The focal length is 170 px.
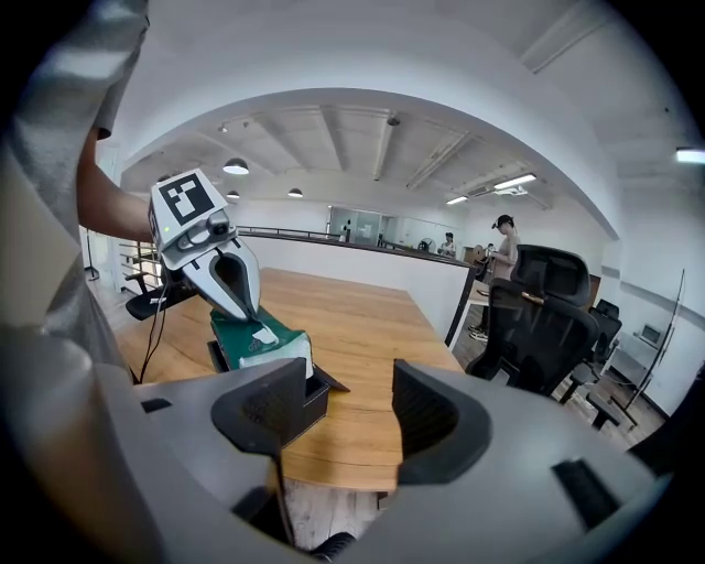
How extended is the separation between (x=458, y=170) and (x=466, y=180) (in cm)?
60.9

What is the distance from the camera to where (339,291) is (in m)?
0.903

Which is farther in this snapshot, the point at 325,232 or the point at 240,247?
the point at 325,232

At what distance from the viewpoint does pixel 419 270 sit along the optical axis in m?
1.072

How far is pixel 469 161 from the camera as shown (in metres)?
3.117

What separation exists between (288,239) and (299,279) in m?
0.310

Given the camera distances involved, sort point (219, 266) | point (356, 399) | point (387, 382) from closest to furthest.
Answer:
point (219, 266) → point (356, 399) → point (387, 382)

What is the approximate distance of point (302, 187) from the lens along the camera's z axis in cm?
536.0

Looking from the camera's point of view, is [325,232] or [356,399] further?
[325,232]

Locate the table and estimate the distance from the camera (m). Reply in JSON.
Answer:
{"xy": [364, 331], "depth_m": 0.559}

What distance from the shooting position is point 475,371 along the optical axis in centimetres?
73.9

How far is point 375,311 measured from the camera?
733mm

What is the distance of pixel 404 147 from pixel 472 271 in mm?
4184

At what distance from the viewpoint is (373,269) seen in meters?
1.094

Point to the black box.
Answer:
(308, 400)

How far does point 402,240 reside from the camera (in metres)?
5.930

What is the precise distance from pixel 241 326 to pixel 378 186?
20.506 ft

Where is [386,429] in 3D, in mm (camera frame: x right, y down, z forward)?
(58, 272, 240)

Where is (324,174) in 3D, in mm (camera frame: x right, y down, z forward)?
(-1038, -3664, 5243)
